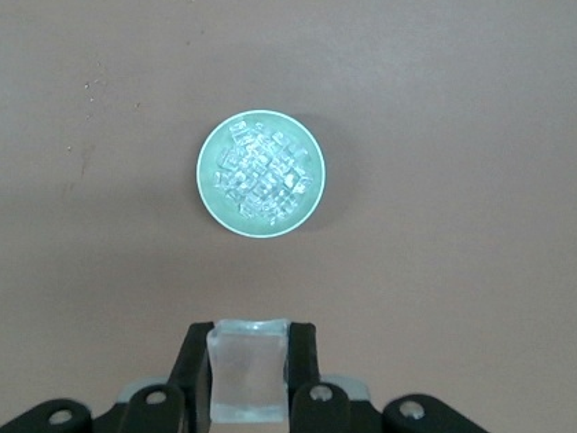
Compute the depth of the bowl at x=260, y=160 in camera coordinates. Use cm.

58.3cm

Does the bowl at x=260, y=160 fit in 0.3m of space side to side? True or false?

True

